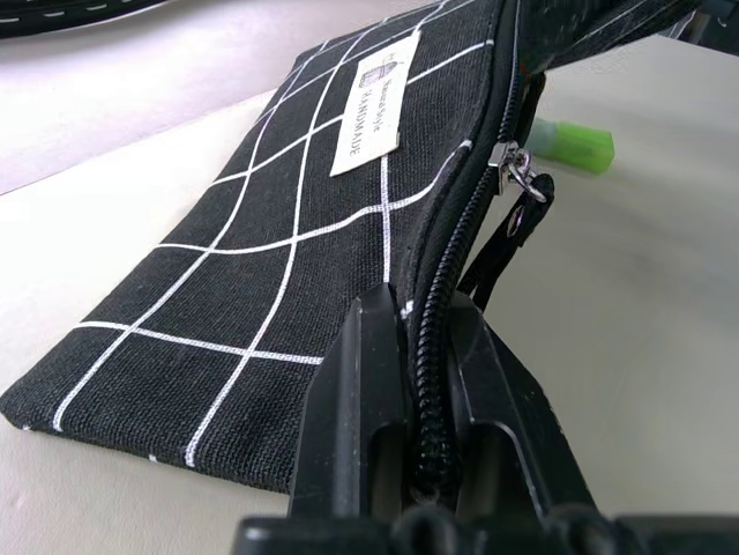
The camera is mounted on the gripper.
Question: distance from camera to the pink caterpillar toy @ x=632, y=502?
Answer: The camera can't see the pink caterpillar toy from here.

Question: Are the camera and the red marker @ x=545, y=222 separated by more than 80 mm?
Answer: I can't tell, because I don't see any red marker.

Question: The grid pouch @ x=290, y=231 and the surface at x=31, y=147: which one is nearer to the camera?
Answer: The grid pouch @ x=290, y=231.

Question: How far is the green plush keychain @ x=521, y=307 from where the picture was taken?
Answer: The camera can't see the green plush keychain from here.

